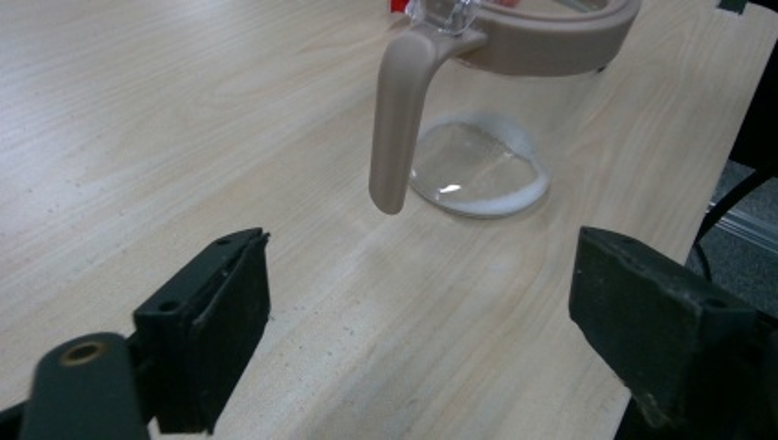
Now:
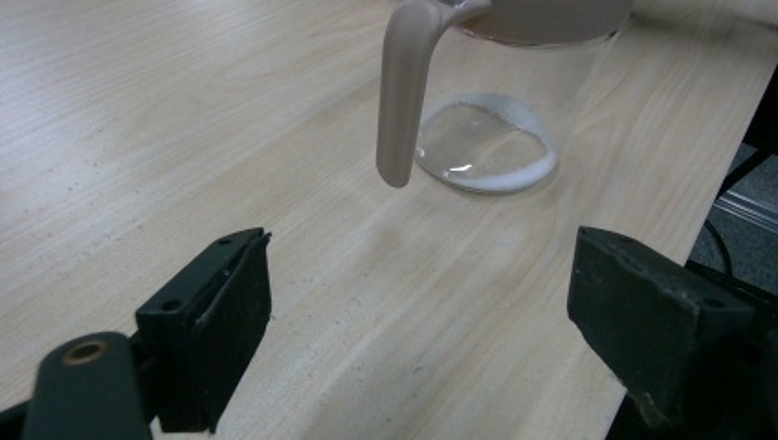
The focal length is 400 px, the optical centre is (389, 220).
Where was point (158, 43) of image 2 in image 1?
[144, 56]
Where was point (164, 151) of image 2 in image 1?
[150, 171]
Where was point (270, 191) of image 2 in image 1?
[260, 214]
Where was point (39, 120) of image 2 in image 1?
[17, 136]
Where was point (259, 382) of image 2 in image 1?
[249, 418]
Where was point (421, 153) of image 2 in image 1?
[412, 174]
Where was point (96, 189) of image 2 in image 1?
[78, 212]
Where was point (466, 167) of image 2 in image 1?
[457, 187]
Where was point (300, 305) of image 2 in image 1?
[291, 335]
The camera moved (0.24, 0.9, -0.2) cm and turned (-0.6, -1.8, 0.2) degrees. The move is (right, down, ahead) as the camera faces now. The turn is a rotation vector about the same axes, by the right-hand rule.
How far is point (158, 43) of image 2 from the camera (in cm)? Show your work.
Same point in image 1: (144, 56)
Lens distortion: small
Without the rotation = (144, 56) rotated by (0.6, 1.8, -0.2) degrees = (159, 55)
Parallax in y = 55 − 43 = 12 px
Pixels from centre = 55 − 220 = -165 px
Depth = (focal length × move down − pixels from centre × move ahead) ÷ parallax = (400 × 0.9 − (-165) × (-0.2)) ÷ 12 = (360 − 33) ÷ 12 = 327 ÷ 12 = 27.2 cm
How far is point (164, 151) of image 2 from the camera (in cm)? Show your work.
Same point in image 1: (150, 171)
Lens distortion: small
Without the rotation = (150, 171) rotated by (0.6, 1.8, -0.2) degrees = (166, 168)
Parallax in y = 168 − 151 = 17 px
Pixels from centre = 168 − 220 = -52 px
Depth = (focal length × move down − pixels from centre × move ahead) ÷ parallax = (400 × 0.9 − (-52) × (-0.2)) ÷ 17 = (360 − 10.4) ÷ 17 = 349.6 ÷ 17 = 20.6 cm
